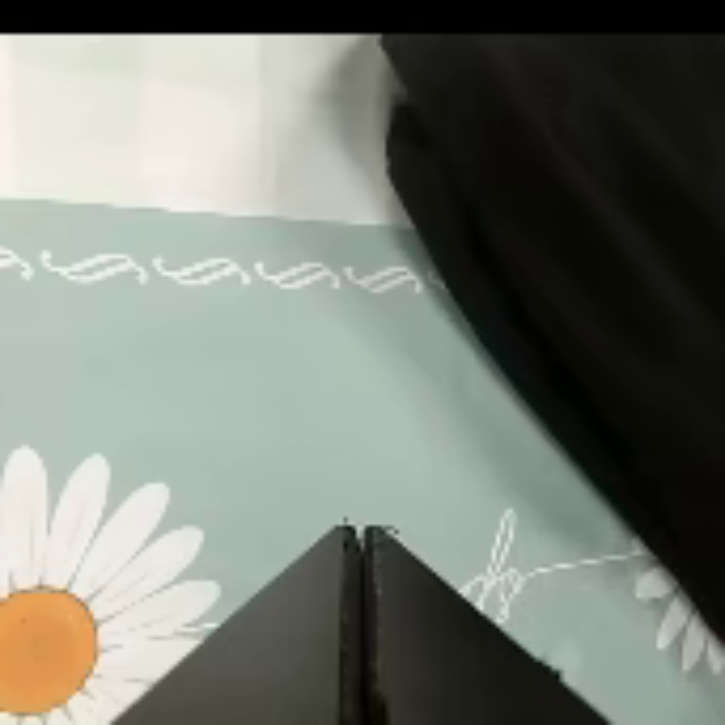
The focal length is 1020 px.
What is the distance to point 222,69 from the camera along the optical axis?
13.10 inches

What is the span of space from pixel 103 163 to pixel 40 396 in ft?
0.24

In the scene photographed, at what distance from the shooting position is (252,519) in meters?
0.34

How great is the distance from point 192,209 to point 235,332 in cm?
4.1

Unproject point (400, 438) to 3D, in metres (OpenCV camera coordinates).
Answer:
(0.014, 0.028, 0.371)

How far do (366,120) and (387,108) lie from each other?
1.1 centimetres

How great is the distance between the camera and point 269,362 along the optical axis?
1.121 ft

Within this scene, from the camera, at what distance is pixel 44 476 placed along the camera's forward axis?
301mm

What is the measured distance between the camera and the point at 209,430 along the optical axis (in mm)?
330

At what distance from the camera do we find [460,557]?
385 mm

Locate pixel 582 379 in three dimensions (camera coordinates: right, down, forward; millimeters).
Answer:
(85, 7, 391)

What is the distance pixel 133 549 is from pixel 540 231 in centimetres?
17.7

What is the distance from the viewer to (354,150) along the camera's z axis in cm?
35.9

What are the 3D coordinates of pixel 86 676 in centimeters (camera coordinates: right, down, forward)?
(-8.4, 9.6, 30.7)

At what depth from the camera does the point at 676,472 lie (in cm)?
41.9

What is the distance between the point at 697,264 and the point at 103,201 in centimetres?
22.9

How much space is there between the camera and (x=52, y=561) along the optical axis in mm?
302

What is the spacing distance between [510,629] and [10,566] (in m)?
0.20
